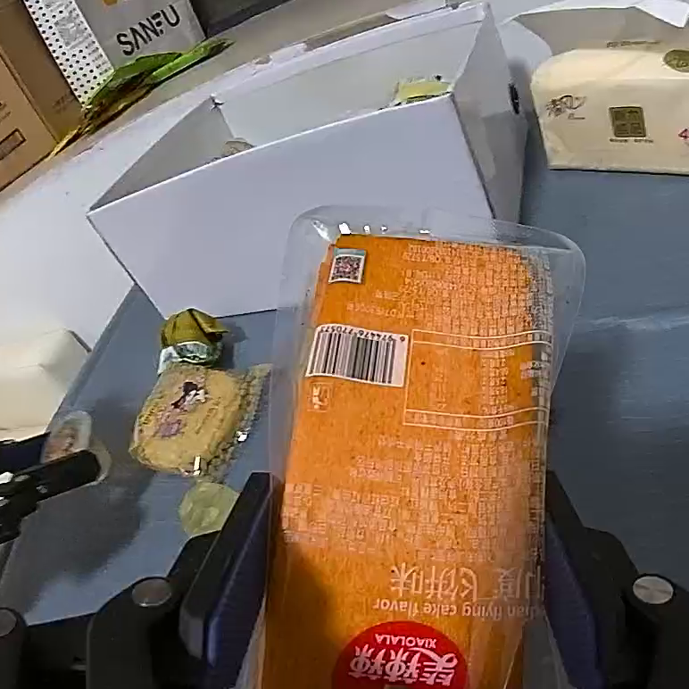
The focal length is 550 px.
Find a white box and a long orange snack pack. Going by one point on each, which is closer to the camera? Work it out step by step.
White box: pixel (195, 224), depth ≈ 33.3 cm
Long orange snack pack: pixel (404, 570), depth ≈ 9.3 cm
Comparison: 9.3 < 33.3
Closer: long orange snack pack
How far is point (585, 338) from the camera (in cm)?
26.6
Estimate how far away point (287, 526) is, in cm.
9.8
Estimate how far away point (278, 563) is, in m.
0.096
